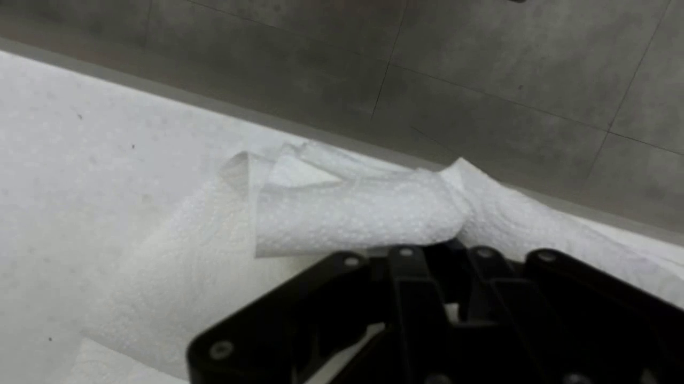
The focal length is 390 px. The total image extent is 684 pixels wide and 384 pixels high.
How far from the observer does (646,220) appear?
1.040 metres

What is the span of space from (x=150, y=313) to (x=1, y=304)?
0.079m

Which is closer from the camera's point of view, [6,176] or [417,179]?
[417,179]

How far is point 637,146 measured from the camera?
98.7 centimetres

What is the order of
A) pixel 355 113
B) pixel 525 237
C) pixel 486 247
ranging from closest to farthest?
1. pixel 486 247
2. pixel 525 237
3. pixel 355 113

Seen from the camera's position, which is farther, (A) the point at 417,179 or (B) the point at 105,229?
(B) the point at 105,229

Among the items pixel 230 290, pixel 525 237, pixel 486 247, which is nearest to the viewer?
pixel 486 247

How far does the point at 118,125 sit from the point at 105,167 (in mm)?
20

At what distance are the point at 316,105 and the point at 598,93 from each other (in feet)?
2.256

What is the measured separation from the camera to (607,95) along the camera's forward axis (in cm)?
95.5

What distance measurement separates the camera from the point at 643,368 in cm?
9.2

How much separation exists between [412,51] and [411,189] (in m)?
0.864

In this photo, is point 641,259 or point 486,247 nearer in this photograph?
point 486,247

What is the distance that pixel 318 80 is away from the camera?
3.123ft

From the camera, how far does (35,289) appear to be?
7.30 inches

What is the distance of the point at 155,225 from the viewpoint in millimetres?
176

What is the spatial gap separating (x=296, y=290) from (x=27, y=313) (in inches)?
6.53

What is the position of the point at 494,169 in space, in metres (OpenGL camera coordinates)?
(0.388, 0.063, -1.011)

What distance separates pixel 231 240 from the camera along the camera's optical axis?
0.166 metres

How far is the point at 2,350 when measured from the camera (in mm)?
195

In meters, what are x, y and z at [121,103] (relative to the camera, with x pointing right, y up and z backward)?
(-0.092, 0.037, -0.163)

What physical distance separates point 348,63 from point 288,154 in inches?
32.95

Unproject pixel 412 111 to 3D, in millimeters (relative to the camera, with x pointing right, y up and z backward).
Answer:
(170, 205, -970)
